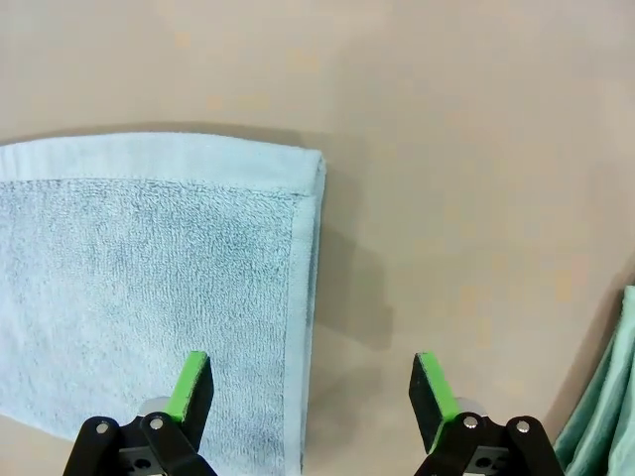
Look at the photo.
Say which is nearer to the lens: point x=167, y=158 or point x=267, y=330.
Answer: Point x=167, y=158.
Say which is nearer to the lens: point x=370, y=162 or point x=361, y=372.
Answer: Point x=370, y=162.
Say which is nearer to the lens: point x=248, y=23 or point x=35, y=272.
Answer: Point x=248, y=23.
From the camera, how far is point x=582, y=352? No need to be exact.
Answer: 7 inches.
